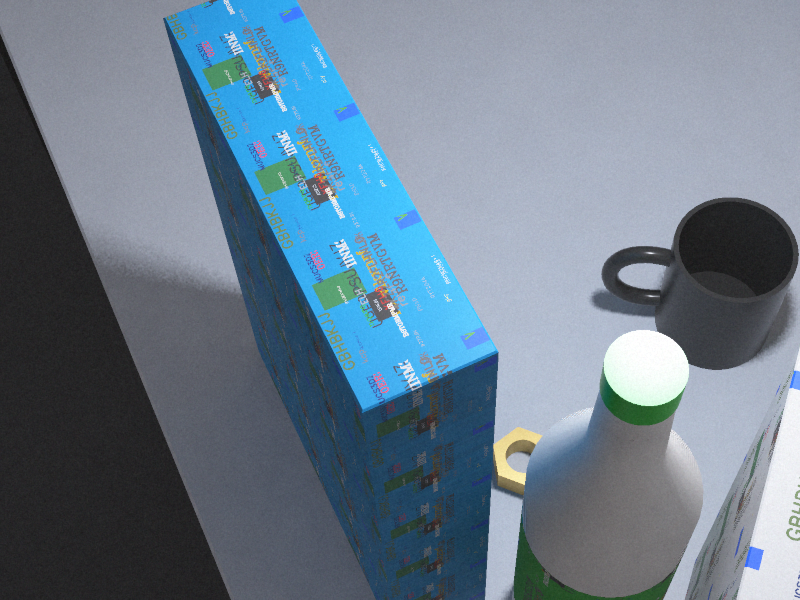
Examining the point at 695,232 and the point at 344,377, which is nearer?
the point at 344,377

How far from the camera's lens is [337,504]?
0.731 m

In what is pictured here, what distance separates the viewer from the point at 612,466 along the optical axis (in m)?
0.522

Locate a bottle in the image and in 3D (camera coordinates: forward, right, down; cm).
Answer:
(612, 485), at (53.0, 8.4, 7.3)

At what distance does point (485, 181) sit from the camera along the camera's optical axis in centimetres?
88.1

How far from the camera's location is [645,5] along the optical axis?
948mm

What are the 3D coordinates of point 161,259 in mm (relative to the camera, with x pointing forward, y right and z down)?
(861, -153, -26)

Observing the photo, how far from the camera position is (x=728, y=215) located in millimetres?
780

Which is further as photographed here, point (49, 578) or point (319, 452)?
point (49, 578)

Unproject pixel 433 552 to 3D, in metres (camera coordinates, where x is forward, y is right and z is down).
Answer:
(0.631, 0.016, 0.118)

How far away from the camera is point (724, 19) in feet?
3.082

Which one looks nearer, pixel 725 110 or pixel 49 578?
pixel 725 110

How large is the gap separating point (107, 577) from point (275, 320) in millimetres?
1132

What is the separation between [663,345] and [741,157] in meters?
0.435

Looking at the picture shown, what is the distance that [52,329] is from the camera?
6.058ft

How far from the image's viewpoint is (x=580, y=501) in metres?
0.544

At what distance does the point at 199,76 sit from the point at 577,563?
254 mm

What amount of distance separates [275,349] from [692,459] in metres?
0.233
